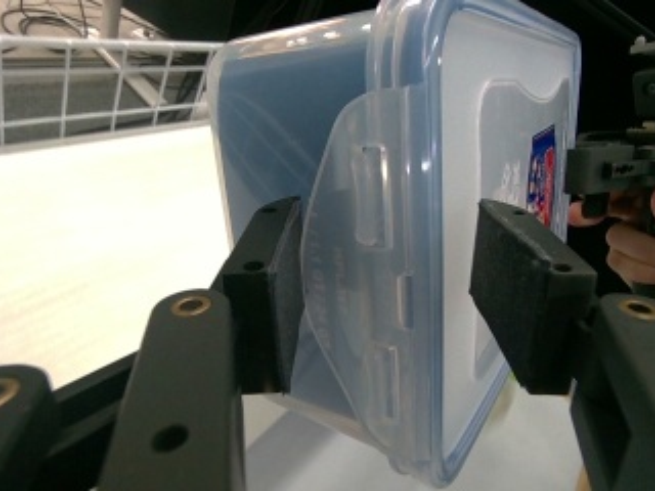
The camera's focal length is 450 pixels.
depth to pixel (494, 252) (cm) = 10.2
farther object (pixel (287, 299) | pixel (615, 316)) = pixel (287, 299)
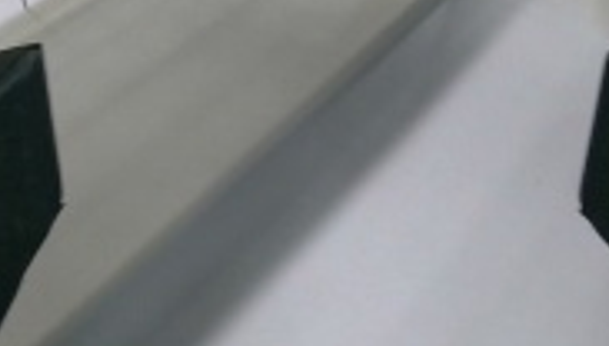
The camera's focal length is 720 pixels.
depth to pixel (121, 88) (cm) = 33.1
